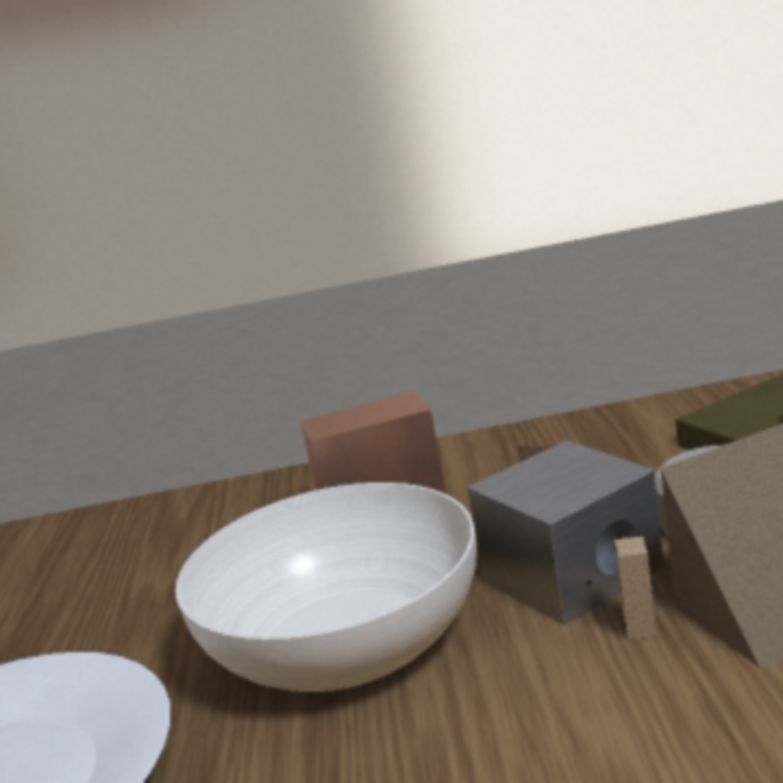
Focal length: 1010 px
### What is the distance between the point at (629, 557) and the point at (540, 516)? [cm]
5.5

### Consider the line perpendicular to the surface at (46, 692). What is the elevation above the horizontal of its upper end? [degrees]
70

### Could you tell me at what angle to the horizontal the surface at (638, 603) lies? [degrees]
90

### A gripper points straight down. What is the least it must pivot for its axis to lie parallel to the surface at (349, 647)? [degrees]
8

